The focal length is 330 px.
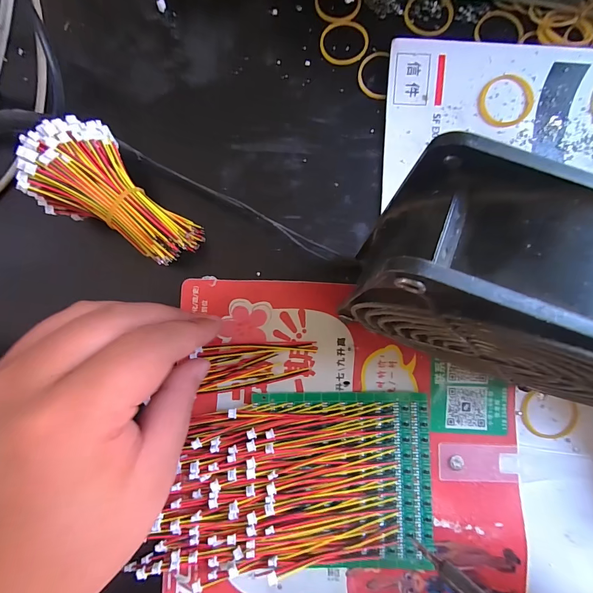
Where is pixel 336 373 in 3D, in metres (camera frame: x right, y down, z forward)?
(0.023, 0.045, 0.190)

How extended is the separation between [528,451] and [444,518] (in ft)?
0.203

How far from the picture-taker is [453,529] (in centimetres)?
18.0

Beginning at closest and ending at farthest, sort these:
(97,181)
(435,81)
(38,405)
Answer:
(38,405) → (97,181) → (435,81)

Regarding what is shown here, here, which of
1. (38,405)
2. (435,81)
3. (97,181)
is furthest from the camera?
(435,81)

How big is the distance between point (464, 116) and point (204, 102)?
163 millimetres

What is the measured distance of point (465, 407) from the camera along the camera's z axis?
0.191 meters

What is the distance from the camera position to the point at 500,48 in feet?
0.655

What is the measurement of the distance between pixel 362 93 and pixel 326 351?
0.539 ft

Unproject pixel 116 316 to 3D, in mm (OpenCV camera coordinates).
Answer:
(-75, 8, 136)

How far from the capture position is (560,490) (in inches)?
7.41

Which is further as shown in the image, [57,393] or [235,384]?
[235,384]

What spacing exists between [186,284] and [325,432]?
119 millimetres

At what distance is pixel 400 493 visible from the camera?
0.183 m

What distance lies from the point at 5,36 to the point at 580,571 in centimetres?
44.7

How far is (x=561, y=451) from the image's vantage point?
189mm

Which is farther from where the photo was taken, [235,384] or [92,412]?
[235,384]

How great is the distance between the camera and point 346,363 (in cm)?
19.1

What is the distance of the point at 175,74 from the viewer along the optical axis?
0.209 metres

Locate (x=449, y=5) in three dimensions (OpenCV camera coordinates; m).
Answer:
(0.099, -0.187, 0.210)

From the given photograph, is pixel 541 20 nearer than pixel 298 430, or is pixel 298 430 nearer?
pixel 298 430

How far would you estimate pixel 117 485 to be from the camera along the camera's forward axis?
0.377ft

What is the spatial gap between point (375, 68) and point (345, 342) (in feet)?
0.572
